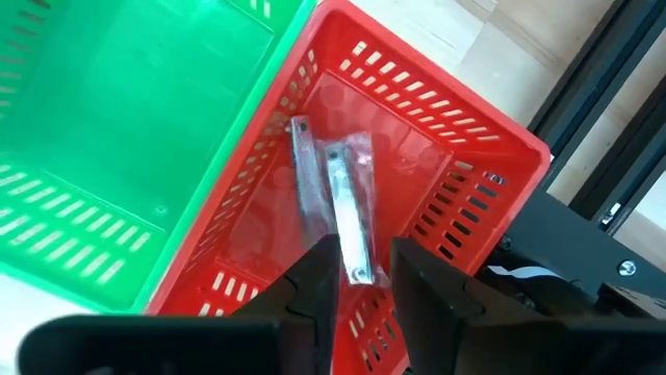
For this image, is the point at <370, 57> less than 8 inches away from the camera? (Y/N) Y
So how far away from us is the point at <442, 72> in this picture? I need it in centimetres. Depth: 12.7 centimetres.
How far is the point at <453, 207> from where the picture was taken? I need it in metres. About 0.175 metres.
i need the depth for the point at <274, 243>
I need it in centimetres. I'd say 19.3 centimetres.
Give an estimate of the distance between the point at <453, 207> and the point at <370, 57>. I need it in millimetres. ~87 millimetres
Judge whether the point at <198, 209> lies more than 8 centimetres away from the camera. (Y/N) Y
